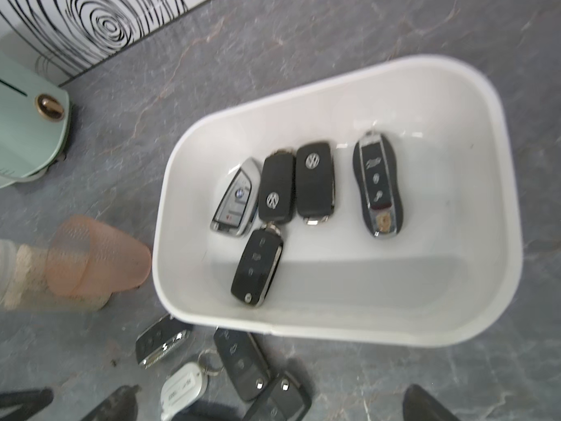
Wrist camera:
### Checking alignment with the pink cup: does the arm go left or right?
left

### Gripper-to-storage box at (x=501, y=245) alignment offset, please. [inches] Leave out the unit. Positive means right and down.
(4.6, -0.9)

### Please report the distance between the lens and the storage box. [inches] Leave out the unit.
5.5

